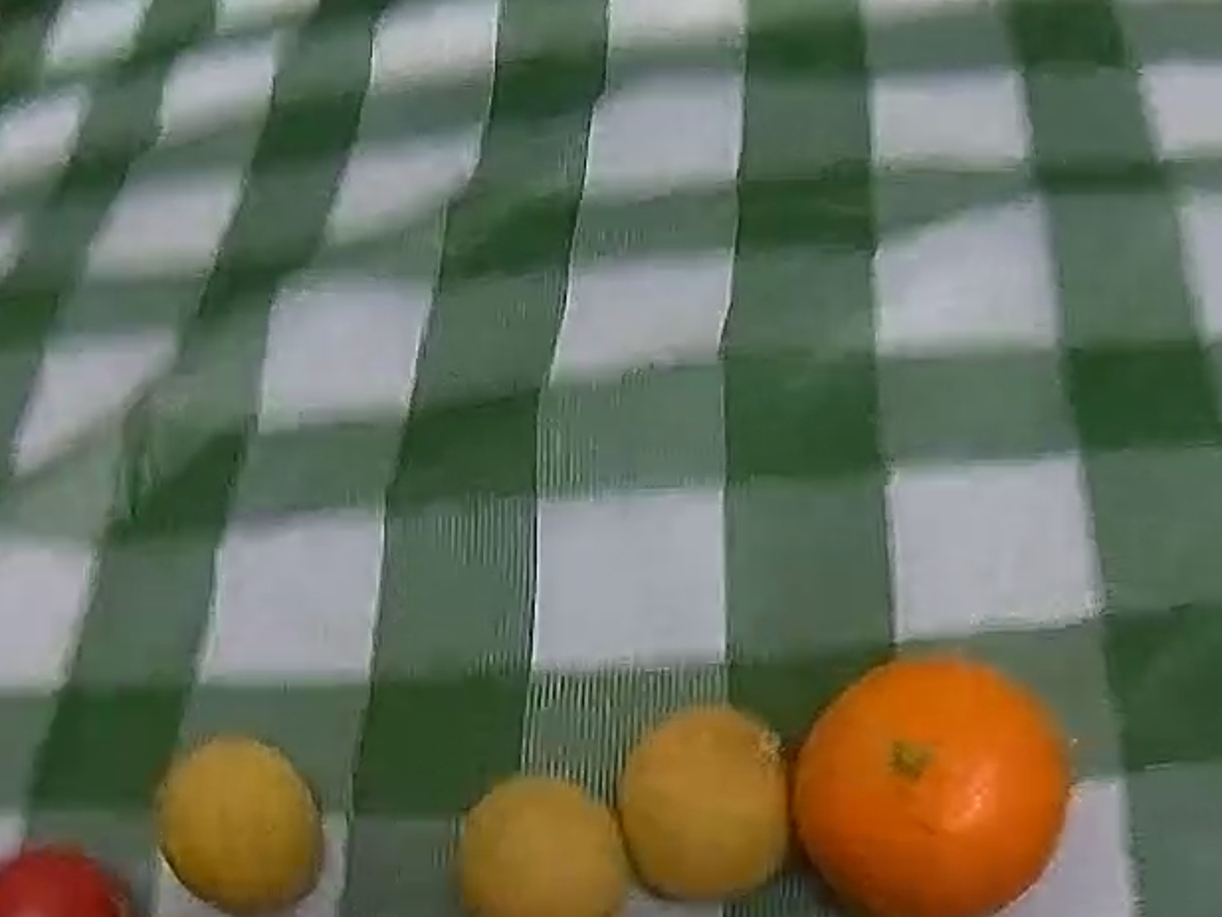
[request] Going by the picture, should the orange at (931, 787) be shifted right or left to make it more off-centre?
[reply] Right
[request] If the camera had to face away from the orange at (931, 787), which way would it rotate, left or right?
[reply] Left
